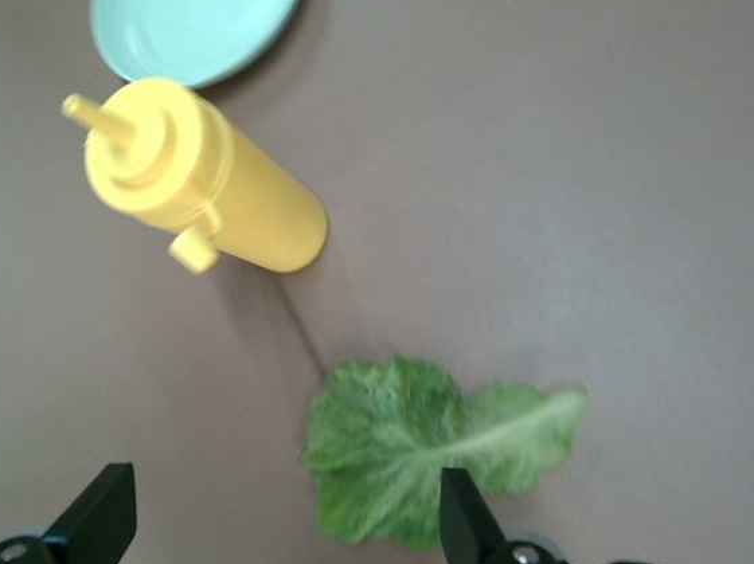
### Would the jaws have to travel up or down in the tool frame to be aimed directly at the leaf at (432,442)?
down

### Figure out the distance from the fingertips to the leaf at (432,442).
approx. 16.5 cm

